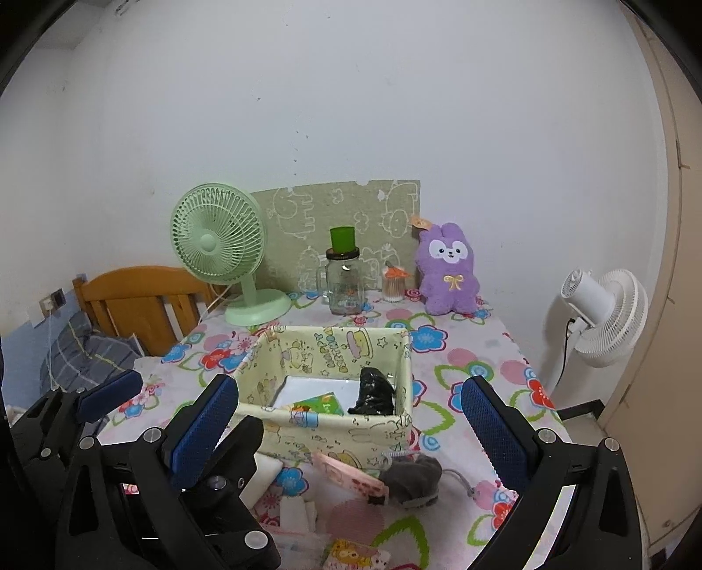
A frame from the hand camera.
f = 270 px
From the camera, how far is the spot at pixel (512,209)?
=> approximately 0.579 meters
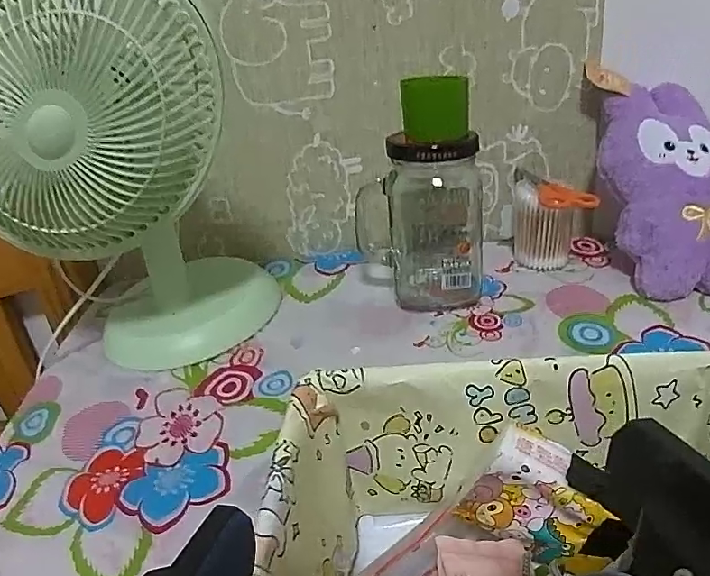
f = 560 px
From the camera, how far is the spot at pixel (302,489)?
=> approximately 0.191 meters
